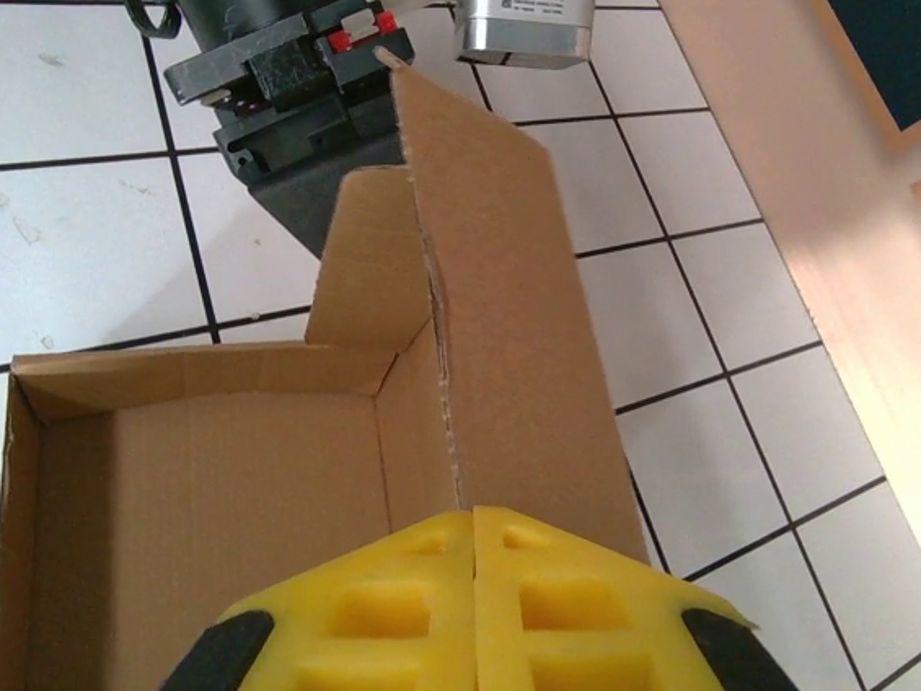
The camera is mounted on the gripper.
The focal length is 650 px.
(1) sideways move needed to align with the paper box at (185, 528) (m)?
Solution: left: 0.121m
(2) From the camera, how far is the paper box at (185, 528) (m)?
Solution: about 0.277m
